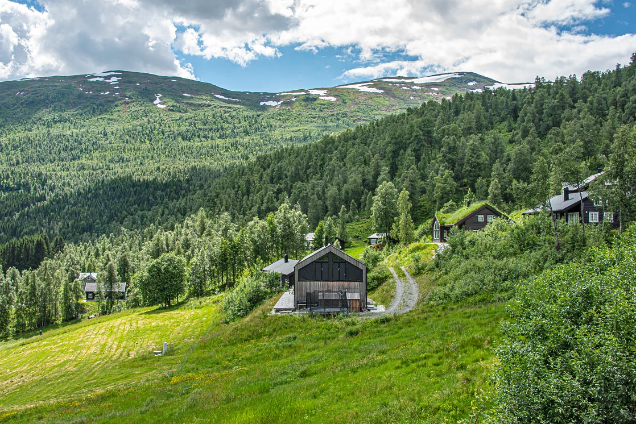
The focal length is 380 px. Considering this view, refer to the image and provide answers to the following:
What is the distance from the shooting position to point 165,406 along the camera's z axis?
69.0 ft

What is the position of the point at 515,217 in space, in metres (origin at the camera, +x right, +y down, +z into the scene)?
(37.74, 1.11, 73.05)

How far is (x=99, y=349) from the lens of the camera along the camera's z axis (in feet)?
163

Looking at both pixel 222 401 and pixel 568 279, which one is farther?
pixel 222 401

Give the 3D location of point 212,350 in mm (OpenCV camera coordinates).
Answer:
(-10283, 13577, 36770)

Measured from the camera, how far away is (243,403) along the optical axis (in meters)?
19.1

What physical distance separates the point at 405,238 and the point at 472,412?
67052mm

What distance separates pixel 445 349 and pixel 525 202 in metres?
35.3

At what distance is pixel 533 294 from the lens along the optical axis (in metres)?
13.1

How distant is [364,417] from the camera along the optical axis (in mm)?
14733

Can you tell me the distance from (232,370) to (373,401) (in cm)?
1519

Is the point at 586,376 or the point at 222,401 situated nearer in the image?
the point at 586,376

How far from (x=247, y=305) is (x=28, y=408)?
101ft

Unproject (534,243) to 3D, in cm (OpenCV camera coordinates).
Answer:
(2462, 364, 4335)

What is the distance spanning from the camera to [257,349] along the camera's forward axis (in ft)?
109

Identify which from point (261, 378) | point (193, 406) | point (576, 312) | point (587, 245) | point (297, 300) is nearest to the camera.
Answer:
point (576, 312)

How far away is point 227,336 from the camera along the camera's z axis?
41.0 m

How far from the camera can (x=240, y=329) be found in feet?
138

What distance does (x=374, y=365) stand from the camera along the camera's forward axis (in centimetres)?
2183

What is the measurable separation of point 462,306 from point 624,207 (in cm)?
1911

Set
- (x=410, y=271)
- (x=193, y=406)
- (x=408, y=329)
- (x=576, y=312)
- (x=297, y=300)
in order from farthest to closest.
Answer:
(x=410, y=271)
(x=297, y=300)
(x=408, y=329)
(x=193, y=406)
(x=576, y=312)

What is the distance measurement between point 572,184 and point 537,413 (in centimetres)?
4332

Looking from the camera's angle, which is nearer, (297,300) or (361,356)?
(361,356)
